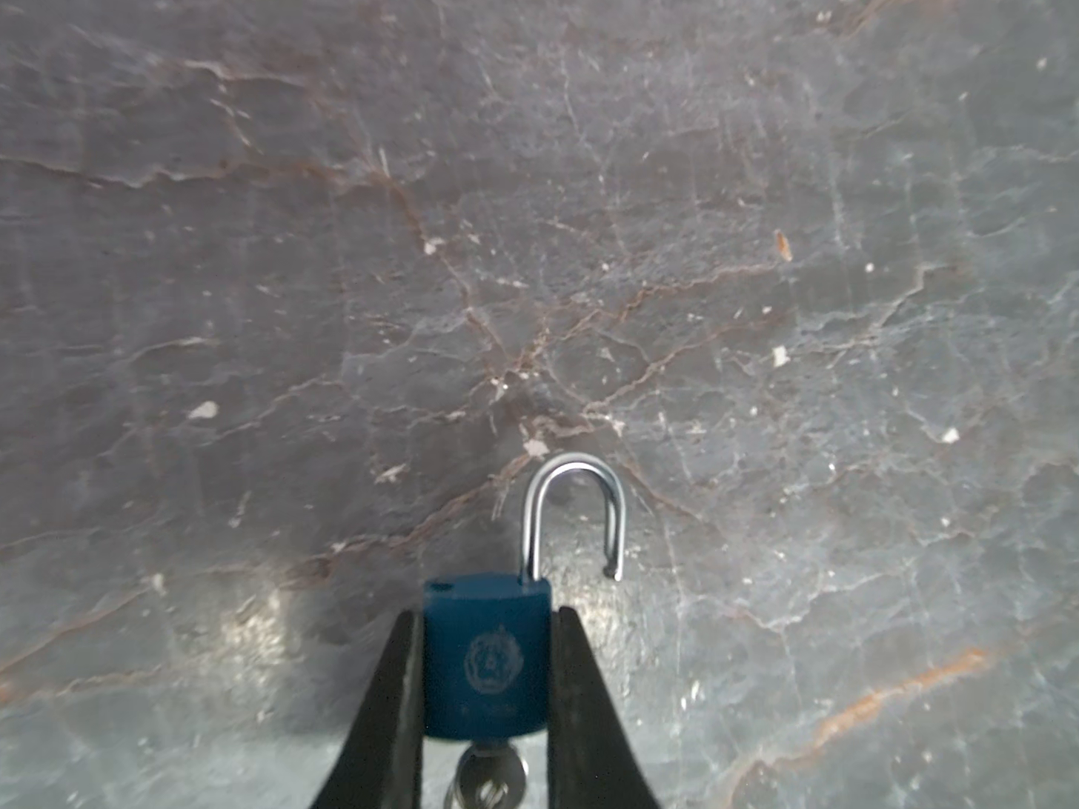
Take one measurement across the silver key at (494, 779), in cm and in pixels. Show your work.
Actual size ≈ 1.3 cm
Edges: (453, 779), (527, 779)
Size in the image = 527 - 453 = 74 px
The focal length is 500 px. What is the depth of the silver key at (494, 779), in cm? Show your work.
Depth = focal length · actual size / size in the image = 500 · 1.3 / 74 = 8.8 cm
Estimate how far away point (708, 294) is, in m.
0.119
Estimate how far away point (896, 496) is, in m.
0.127
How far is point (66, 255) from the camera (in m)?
0.100
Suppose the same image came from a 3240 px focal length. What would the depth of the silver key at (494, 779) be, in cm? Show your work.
Depth = focal length · actual size / size in the image = 3240 · 1.3 / 74 = 56.9 cm
